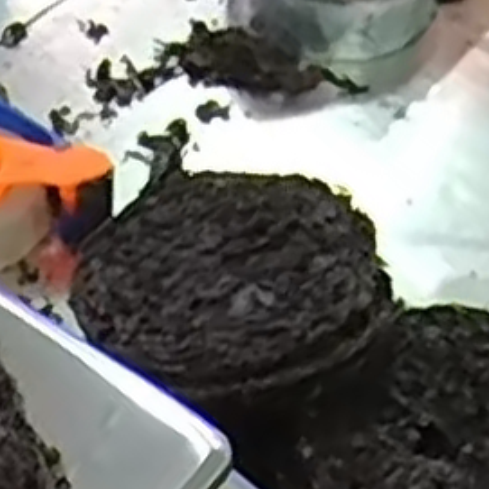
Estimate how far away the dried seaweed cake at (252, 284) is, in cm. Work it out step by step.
Edge pixels: (68, 293), (394, 293)
Real size ≈ 21.6 cm
Size in the image = 394 − 68 = 326 px
Focal length ≈ 1170 px
Depth = focal length × real size ÷ size in the image = 1170 × 21.6 ÷ 326 = 77.5 cm
